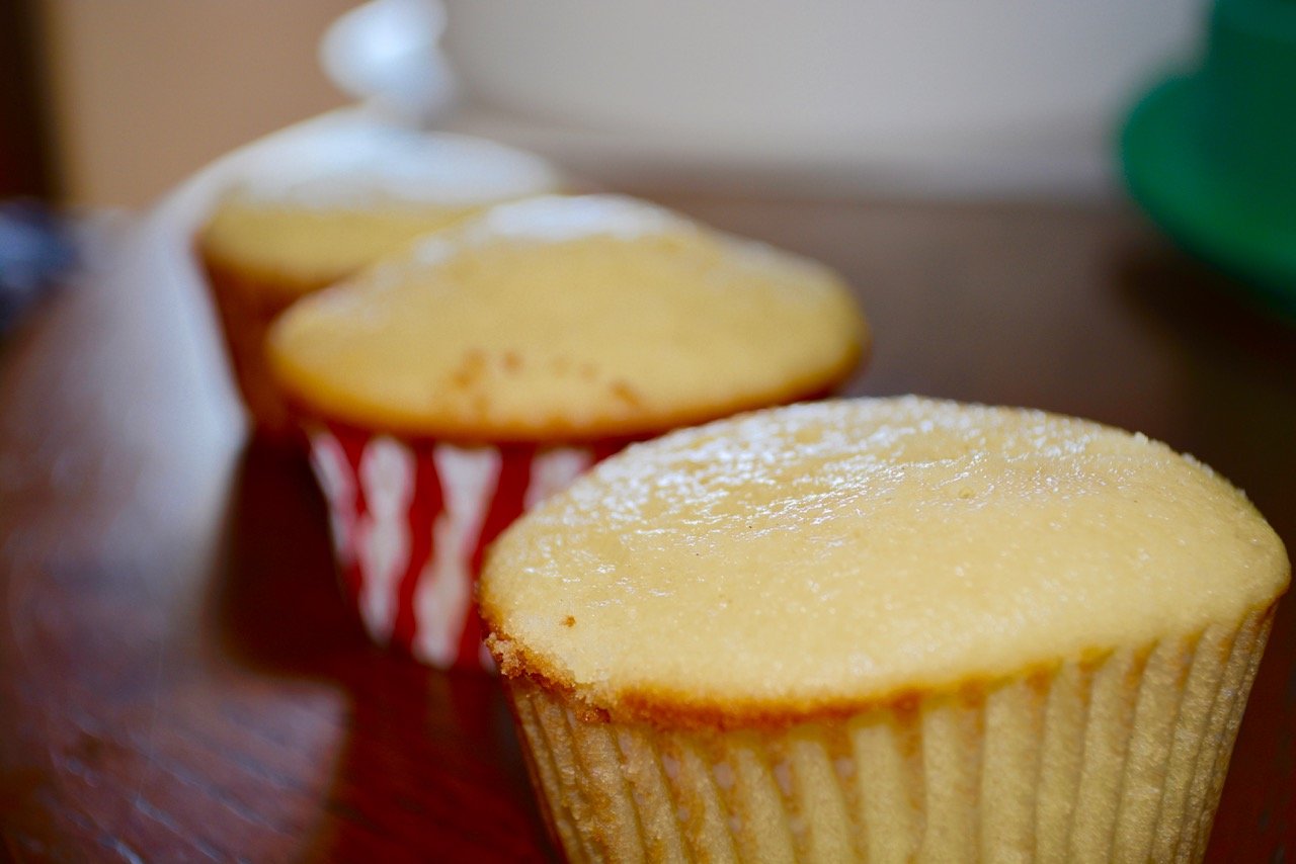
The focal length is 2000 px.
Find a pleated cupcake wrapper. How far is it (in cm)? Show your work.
Pixel: (428, 529)
Opposite edges: (355, 606), (596, 443)
Span in the image = √((596 − 355)² + (606 − 443)²) = 291 px
Real span ≈ 3.4 cm
Depth = focal length × real span ÷ span in the image = 2000 × 3.4 ÷ 291 = 23.4 cm
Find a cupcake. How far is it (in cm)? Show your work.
Pixel: (528, 382)
Opposite edges: (320, 481), (813, 263)
Span in the image = √((813 − 320)² + (481 − 263)²) = 539 px
Real span ≈ 6.4 cm
Depth = focal length × real span ÷ span in the image = 2000 × 6.4 ÷ 539 = 23.7 cm
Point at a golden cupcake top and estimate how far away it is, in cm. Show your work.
Pixel: (862, 559)
Opposite edges: (480, 592), (1264, 521)
Span in the image = √((1264 − 480)² + (592 − 521)²) = 787 px
Real span ≈ 7.0 cm
Depth = focal length × real span ÷ span in the image = 2000 × 7.0 ÷ 787 = 17.8 cm
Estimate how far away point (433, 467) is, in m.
0.233
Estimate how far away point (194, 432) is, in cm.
29.2
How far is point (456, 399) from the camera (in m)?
0.229
